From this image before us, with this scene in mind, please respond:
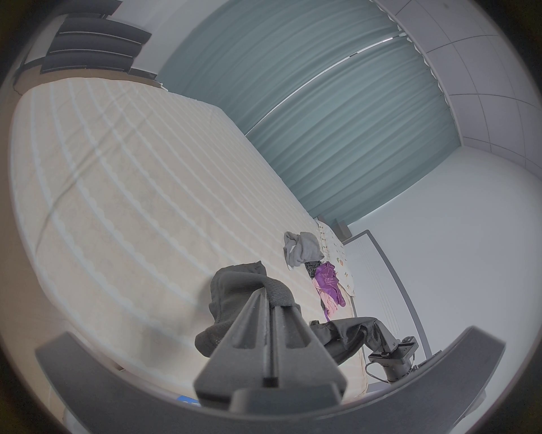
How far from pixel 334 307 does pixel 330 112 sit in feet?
5.521

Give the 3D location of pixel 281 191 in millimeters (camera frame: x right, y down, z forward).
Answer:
(84, -197, 1121)

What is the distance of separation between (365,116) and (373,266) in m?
1.524

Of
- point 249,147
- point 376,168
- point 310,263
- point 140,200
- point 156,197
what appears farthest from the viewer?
point 376,168

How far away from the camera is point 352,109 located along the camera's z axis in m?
1.181

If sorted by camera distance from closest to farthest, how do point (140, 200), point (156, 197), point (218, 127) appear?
point (140, 200), point (156, 197), point (218, 127)

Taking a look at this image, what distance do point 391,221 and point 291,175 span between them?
1.268m

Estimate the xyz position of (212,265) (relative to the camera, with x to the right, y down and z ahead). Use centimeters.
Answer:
(-13.8, 11.5, 32.7)

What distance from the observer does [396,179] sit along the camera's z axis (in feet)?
4.724

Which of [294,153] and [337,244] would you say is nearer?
[337,244]

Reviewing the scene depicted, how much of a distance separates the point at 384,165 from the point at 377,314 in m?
1.554

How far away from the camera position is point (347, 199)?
167.6cm

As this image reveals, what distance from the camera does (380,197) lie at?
1.585 m

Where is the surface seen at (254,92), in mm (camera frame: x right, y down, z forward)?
(-168, -1311, 1240)

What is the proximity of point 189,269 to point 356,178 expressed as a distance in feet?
5.964

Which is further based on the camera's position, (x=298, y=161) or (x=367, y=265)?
(x=298, y=161)

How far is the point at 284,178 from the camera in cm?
166.8

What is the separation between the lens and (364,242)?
1.401 meters

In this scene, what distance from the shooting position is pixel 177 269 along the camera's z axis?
253 mm

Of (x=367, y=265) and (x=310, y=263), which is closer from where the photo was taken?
(x=310, y=263)

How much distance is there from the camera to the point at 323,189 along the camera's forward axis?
1.663 m

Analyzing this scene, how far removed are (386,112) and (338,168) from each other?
2.876 feet

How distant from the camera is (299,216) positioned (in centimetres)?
114.7
